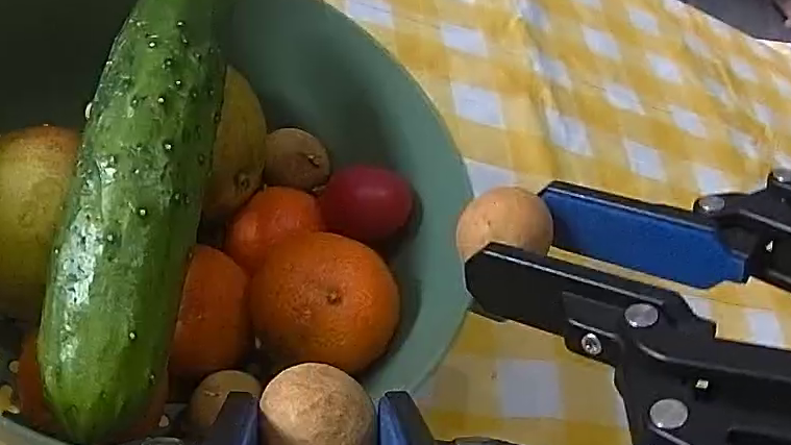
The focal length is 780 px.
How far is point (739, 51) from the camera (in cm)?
63.1
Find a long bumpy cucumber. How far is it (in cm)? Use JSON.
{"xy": [142, 198], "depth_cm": 19.5}
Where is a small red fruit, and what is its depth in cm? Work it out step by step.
Position in the image: (368, 203)
Edge pixels: (323, 185), (412, 222)
Apparent size = √((412 − 323)² + (222 − 185)²) = 96 px
True size ≈ 3.3 cm
Distance = focal length × true size ÷ apparent size = 780 × 3.3 ÷ 96 = 26.8 cm
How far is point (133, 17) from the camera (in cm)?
22.6
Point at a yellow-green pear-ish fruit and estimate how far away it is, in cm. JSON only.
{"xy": [6, 203], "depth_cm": 21.7}
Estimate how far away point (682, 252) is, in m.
0.177
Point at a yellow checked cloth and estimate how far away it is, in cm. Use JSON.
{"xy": [532, 31], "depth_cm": 48.9}
